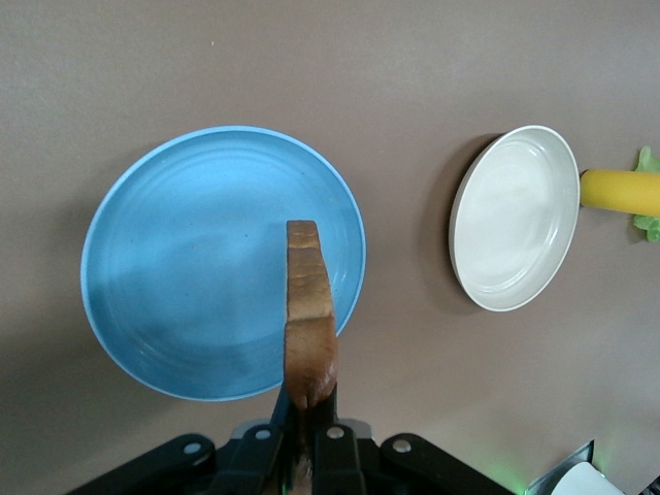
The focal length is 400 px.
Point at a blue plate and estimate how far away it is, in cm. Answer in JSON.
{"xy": [184, 267], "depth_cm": 28.1}
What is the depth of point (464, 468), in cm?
10.0
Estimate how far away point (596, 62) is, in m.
0.456
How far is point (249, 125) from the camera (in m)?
0.284
